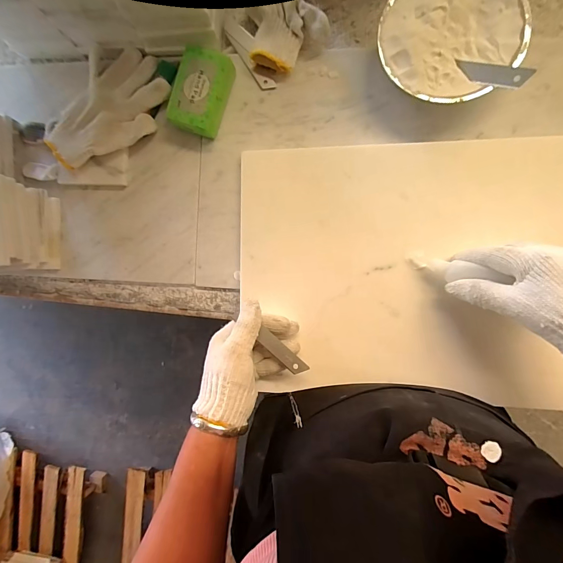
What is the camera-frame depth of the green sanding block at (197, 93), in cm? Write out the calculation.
Opposite edges: (214, 50), (187, 131)
Physical size across the line of sight ≈ 10.9 cm
Apparent size = √((214 − 187)² + (131 − 50)²) = 85 px
Focal length ≈ 320 px
Distance = focal length × physical size / apparent size = 320 × 10.9 / 85 = 41.0 cm
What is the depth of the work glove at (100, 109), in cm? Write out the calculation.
Opposite edges: (137, 49), (71, 169)
Physical size across the line of sight ≈ 18.2 cm
Apparent size = √((137 − 71)² + (169 − 49)²) = 137 px
Distance = focal length × physical size / apparent size = 320 × 18.2 / 137 = 42.5 cm
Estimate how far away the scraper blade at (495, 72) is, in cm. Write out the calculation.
Opposite edges: (455, 61), (536, 71)
Physical size across the line of sight ≈ 8.5 cm
Apparent size = √((536 − 455)² + (71 − 61)²) = 82 px
Distance = focal length × physical size / apparent size = 320 × 8.5 / 82 = 33.2 cm
